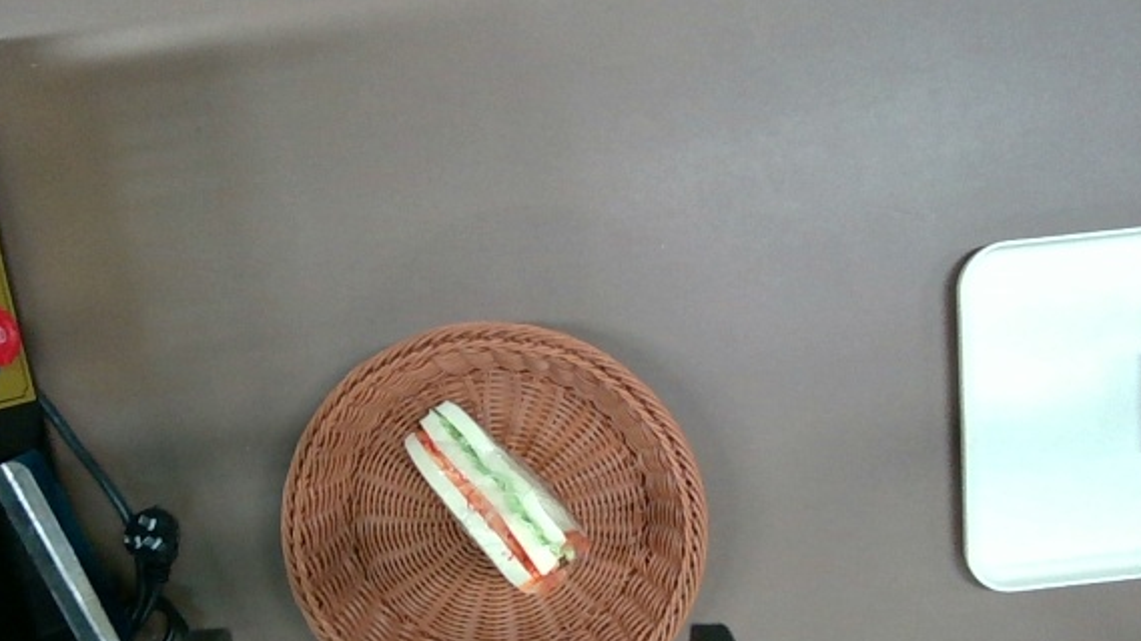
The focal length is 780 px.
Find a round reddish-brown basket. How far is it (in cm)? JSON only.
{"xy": [379, 627], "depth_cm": 57.4}
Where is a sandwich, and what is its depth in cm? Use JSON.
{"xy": [496, 499], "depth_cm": 49.2}
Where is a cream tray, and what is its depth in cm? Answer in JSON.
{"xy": [1059, 409], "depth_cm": 57.6}
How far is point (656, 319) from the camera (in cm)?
56.9
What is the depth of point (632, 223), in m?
0.56
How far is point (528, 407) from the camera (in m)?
0.56
